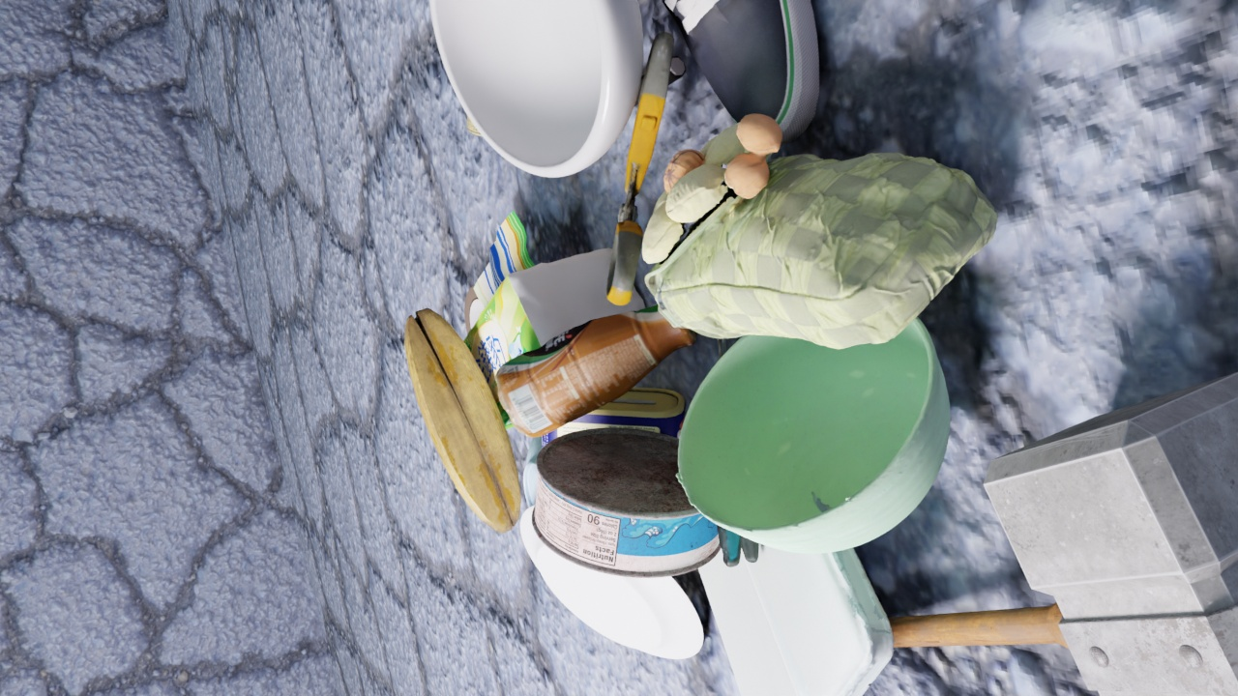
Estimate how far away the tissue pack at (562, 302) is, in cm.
76.3
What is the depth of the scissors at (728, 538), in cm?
55.4
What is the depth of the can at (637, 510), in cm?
59.4
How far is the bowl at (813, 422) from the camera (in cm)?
47.8
